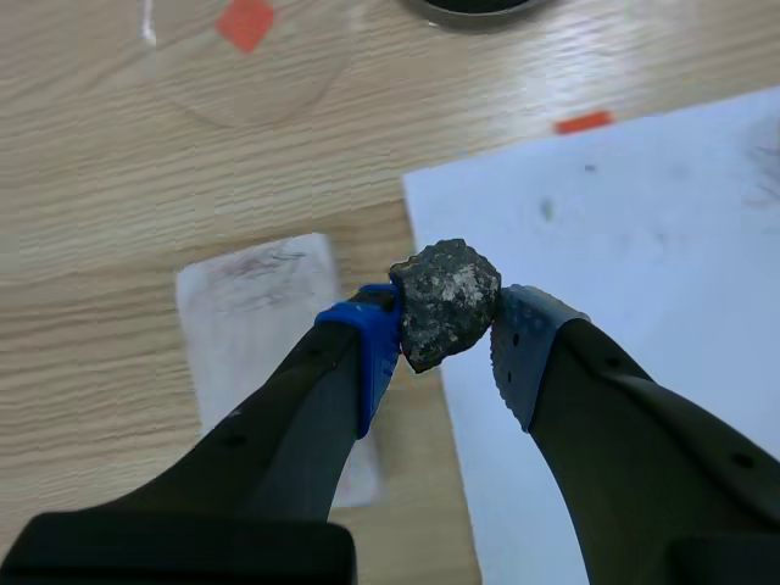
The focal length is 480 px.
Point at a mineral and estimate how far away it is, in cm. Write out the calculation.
Location: (447, 299)
Edges: (400, 322), (497, 270)
Size in pixels = √((497 - 400)² + (322 - 270)²) = 110 px
Physical size ≈ 2.8 cm
Distance = focal length × physical size / size in pixels = 480 × 2.8 / 110 = 12.2 cm
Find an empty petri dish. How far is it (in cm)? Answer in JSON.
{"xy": [250, 62], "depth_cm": 19.1}
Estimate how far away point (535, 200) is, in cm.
17.7
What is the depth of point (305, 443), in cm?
8.5
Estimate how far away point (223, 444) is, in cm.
7.4
